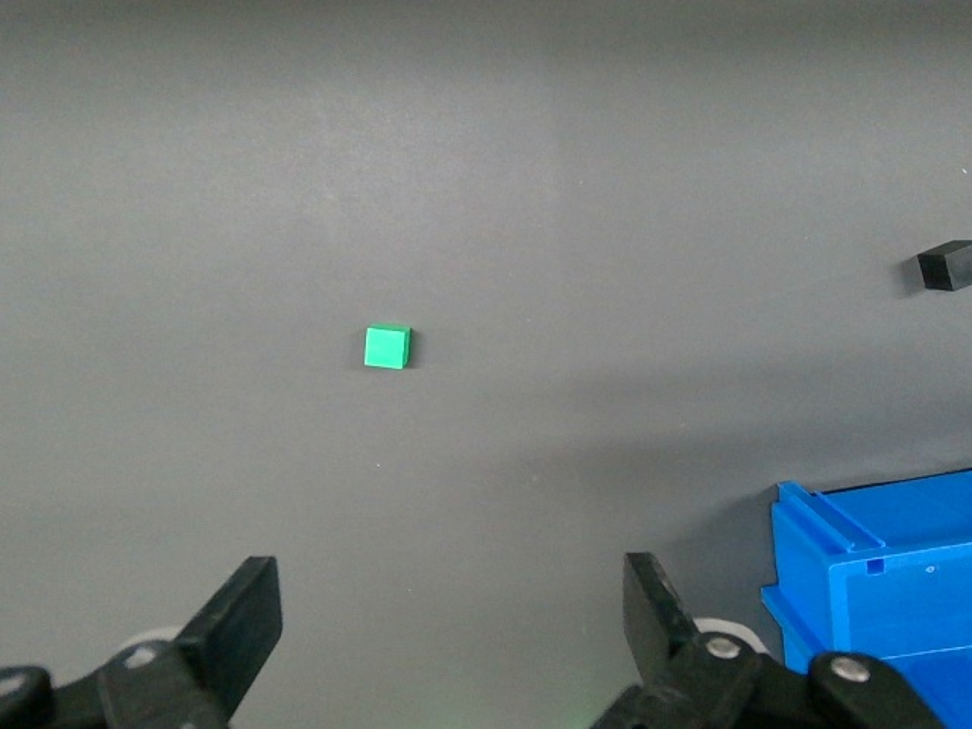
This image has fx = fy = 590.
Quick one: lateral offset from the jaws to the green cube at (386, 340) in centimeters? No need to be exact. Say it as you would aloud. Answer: Left: nine centimetres
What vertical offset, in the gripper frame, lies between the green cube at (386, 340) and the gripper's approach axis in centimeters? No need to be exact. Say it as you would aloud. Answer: Up: six centimetres
